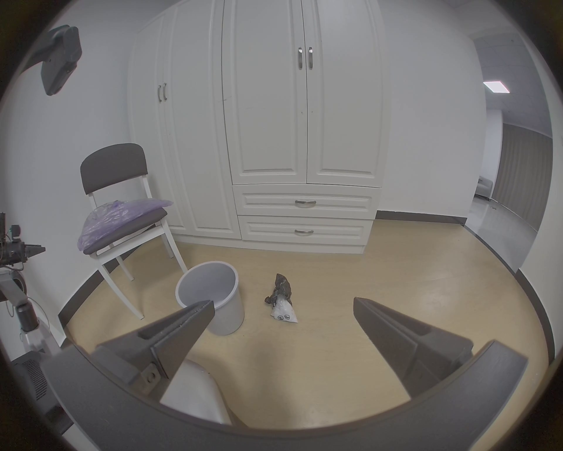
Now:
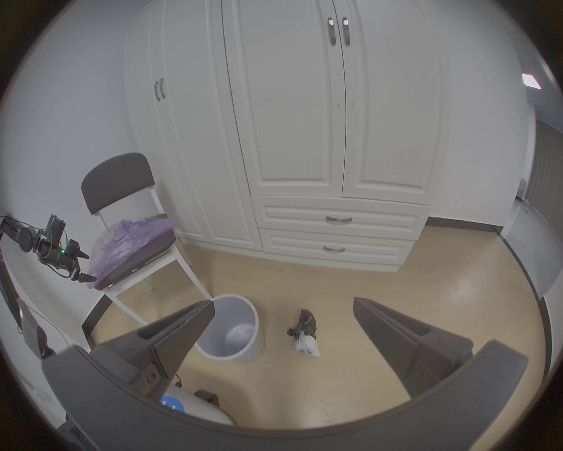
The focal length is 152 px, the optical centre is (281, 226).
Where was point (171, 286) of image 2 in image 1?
[152, 275]
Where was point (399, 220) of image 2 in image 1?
[356, 202]
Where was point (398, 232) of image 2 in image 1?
[357, 212]
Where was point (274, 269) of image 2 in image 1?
[251, 256]
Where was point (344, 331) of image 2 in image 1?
[319, 300]
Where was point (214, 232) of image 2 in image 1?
[196, 224]
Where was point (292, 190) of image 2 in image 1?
[266, 179]
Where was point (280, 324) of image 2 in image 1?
[258, 299]
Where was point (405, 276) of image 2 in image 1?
[371, 257]
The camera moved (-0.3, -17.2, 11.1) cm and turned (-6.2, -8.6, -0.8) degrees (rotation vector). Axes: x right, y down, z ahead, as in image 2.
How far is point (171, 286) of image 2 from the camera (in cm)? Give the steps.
In image 1: (152, 275)
Lens distortion: too large to triangulate
Depth by eye ≈ 80.3 cm
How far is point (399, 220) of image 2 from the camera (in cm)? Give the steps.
In image 1: (356, 202)
Lens distortion: too large to triangulate
Depth by eye ≈ 54.9 cm
